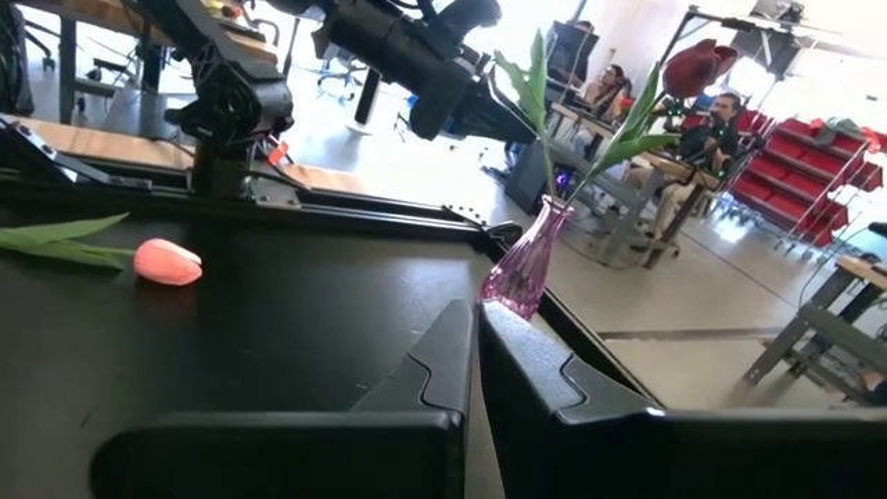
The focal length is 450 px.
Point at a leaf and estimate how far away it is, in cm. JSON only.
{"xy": [38, 234], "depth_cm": 33.9}
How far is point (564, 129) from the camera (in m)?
3.635
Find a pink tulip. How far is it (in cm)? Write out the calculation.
Location: (168, 264)
Edge pixels: (161, 282), (176, 245)
Span in pixels = sqrt((176 - 161)**2 + (282 - 245)**2) = 40 px
Real span ~ 3.2 cm
Depth = focal length * real span / span in pixels = 450 * 3.2 / 40 = 36.0 cm
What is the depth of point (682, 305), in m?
3.071
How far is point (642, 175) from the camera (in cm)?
321.3
